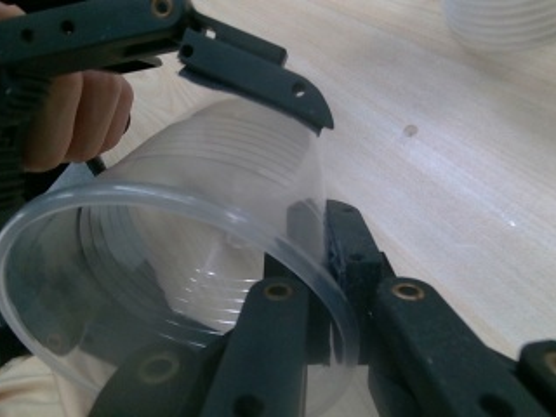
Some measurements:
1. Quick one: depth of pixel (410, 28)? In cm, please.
19 centimetres.
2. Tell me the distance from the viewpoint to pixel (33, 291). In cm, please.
9 centimetres.
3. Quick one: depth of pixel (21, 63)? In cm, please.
10 centimetres.
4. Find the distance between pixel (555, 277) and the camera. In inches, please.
5 inches.
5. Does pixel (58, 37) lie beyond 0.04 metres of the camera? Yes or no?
Yes.
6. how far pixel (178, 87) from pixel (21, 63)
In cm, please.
21 centimetres.
